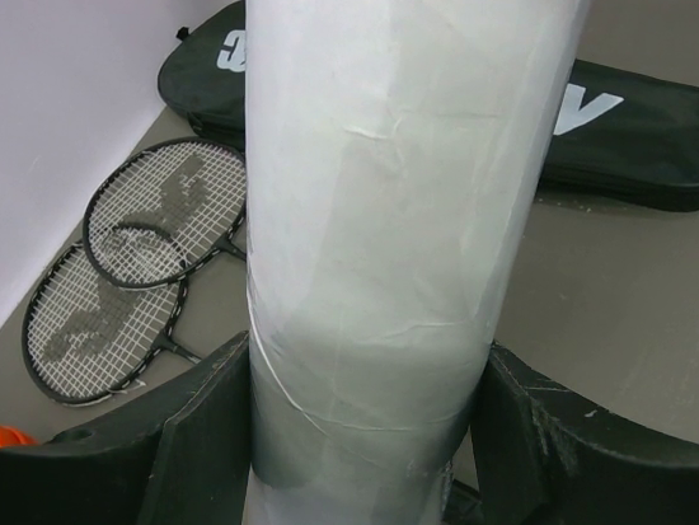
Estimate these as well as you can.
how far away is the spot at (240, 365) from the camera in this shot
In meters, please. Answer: About 0.120 m from the camera.
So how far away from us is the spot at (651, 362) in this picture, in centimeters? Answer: I'd say 29.4 cm.
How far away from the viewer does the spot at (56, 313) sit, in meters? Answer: I'd say 0.556 m.
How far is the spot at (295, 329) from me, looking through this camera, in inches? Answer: Estimated at 3.7 in.
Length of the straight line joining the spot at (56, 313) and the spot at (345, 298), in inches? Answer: That's roughly 22.6 in.
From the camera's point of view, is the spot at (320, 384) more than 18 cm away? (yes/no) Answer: No.
